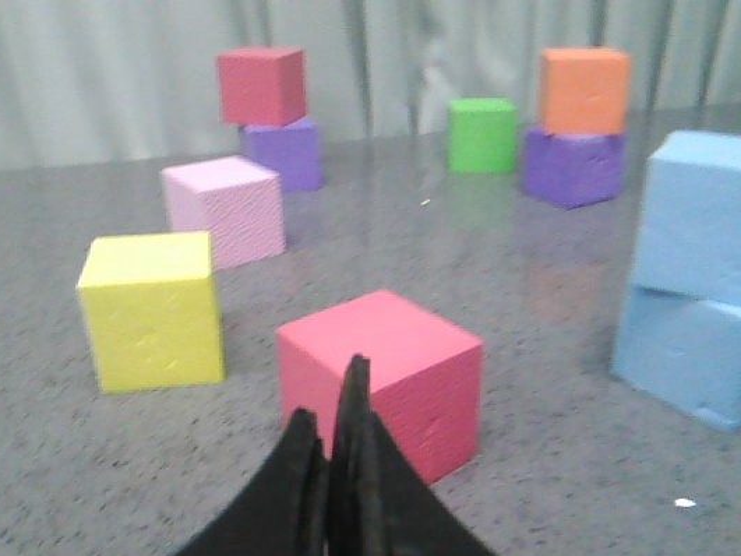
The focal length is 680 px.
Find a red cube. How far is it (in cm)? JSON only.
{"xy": [383, 379], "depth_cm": 24.6}
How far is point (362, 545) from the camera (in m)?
0.084
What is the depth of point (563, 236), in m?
0.525
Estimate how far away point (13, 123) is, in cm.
69.0
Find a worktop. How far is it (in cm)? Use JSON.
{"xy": [7, 463], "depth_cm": 29.8}
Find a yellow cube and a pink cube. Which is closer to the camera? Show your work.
Yellow cube: at (155, 309), depth ≈ 32.6 cm
Pink cube: at (226, 210), depth ≈ 46.1 cm
Depths: 32.6 < 46.1
Answer: yellow cube
